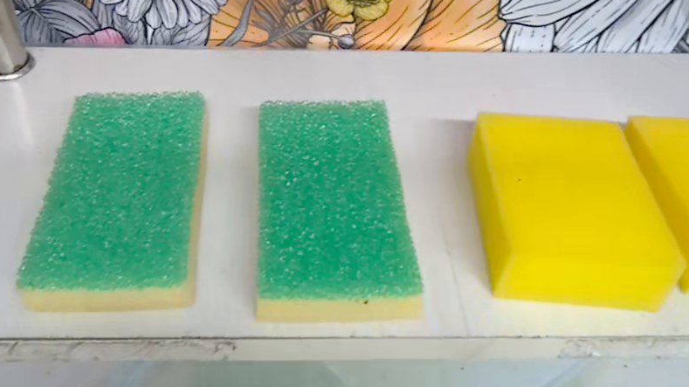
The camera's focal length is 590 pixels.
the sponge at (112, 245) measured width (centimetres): 6.8
